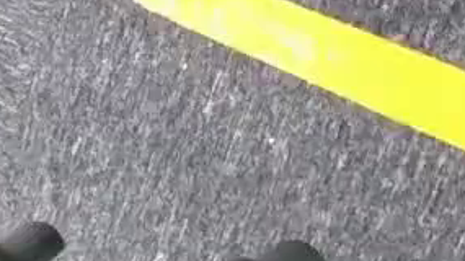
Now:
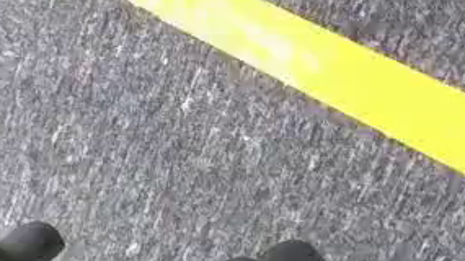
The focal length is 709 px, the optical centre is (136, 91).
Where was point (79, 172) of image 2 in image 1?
[101, 183]
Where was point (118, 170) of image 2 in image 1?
[141, 179]
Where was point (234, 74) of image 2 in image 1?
[255, 76]
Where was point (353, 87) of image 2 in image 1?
[379, 82]
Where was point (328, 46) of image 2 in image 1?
[352, 42]
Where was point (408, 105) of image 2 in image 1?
[437, 98]
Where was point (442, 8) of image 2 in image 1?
out of view
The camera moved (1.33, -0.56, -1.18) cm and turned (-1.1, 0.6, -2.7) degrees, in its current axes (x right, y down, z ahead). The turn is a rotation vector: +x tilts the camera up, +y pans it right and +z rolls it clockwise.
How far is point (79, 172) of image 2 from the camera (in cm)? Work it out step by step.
Match in image 1: (101, 183)
Lens distortion: small
With the camera's turn undone = (101, 183) rotated by (1.1, -0.6, 2.7) degrees = (90, 167)
Disparity in x = 90 - 79 = 11 px
Pixels from centre = 90 - 136 = -46 px
Depth = (focal length * move right - pixels from centre * move ahead) / disparity = (709 * 1.33 - (-46) * (-1.18)) / 11 = (942.97 - 54.28) / 11 = 888.69 / 11 = 80.8 cm
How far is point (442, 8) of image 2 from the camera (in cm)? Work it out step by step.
Match in image 1: out of view, so can't triangulate
Depth ≈ 60.9 cm
